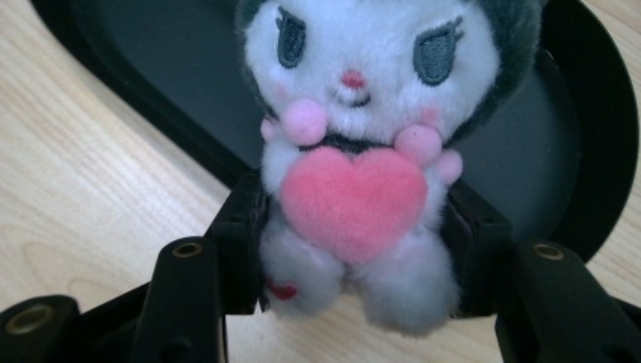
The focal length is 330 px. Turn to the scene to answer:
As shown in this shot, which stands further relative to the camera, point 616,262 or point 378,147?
point 616,262

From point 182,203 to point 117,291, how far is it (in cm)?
5.4

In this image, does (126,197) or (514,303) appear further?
(126,197)

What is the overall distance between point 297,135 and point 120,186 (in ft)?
0.464

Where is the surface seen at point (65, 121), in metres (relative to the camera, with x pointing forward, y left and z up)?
(0.167, 0.130, 0.030)

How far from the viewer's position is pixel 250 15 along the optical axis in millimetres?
66

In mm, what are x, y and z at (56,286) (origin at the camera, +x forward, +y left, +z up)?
(164, 132, -53)

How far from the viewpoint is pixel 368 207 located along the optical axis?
6.0cm

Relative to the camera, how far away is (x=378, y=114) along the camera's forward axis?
61 millimetres

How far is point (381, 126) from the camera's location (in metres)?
0.062

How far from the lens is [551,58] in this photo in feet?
0.535

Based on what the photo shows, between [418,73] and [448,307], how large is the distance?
46 millimetres

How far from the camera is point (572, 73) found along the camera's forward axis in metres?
0.157

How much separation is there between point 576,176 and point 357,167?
15.8cm

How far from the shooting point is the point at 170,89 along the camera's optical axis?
165 millimetres

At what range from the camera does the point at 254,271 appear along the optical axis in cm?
7.2

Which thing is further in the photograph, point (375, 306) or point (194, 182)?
point (194, 182)
